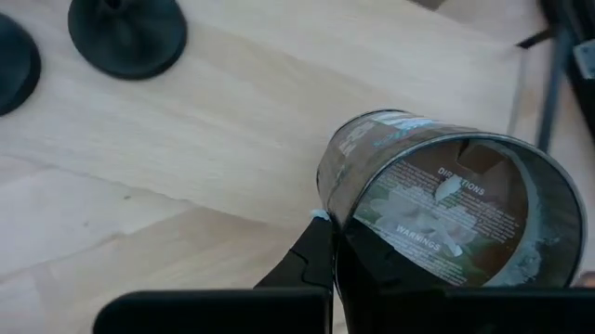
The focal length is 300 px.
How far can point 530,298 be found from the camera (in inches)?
1.36

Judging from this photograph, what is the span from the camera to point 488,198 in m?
0.122

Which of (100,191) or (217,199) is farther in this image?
(100,191)

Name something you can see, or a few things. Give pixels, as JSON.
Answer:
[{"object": "glass jar", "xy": [437, 209]}]

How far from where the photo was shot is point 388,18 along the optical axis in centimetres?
23.7

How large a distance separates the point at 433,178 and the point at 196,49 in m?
0.176

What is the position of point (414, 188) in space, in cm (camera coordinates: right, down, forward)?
(4.7, 0.8, 12.3)

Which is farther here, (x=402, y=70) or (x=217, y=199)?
(x=402, y=70)

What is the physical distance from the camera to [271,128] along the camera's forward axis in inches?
8.44

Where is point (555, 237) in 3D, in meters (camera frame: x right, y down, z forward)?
(0.097, 0.026, 0.113)

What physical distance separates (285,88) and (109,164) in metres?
0.128

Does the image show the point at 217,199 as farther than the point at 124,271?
No

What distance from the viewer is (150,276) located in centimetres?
32.2

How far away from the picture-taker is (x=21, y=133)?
184 mm

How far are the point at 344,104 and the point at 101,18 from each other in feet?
0.550

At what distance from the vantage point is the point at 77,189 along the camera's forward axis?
1.031ft

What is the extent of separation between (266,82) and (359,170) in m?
0.138

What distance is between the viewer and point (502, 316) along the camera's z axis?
3.6 cm
